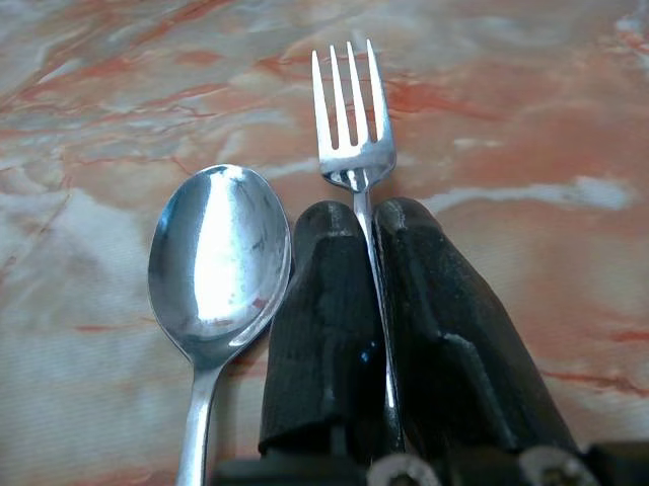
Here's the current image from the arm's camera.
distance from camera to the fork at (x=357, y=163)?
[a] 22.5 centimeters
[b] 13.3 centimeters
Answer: b
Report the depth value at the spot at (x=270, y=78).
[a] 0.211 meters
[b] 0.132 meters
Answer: a
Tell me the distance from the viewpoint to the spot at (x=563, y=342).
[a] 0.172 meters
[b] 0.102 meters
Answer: b
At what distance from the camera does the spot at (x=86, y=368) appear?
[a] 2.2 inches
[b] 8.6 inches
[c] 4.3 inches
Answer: c
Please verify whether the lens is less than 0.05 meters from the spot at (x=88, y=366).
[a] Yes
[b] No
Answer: b
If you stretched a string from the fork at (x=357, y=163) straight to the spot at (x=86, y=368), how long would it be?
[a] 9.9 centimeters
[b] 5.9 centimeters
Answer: a
